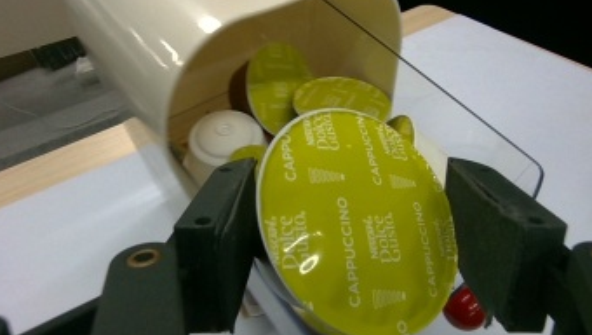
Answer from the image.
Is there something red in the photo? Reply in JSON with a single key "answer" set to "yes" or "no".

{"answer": "yes"}

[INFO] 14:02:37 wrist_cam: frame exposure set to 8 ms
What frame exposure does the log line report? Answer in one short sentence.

The frame exposure was set to 8 ms.

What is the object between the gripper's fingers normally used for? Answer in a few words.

Making a cappuccino

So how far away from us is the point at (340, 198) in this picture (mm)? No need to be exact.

Approx. 97 millimetres.

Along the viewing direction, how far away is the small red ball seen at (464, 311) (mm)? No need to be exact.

Approx. 142 millimetres.

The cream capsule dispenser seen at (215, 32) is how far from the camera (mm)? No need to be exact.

Approx. 128 millimetres.

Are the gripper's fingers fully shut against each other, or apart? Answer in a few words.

Apart, around a capsule

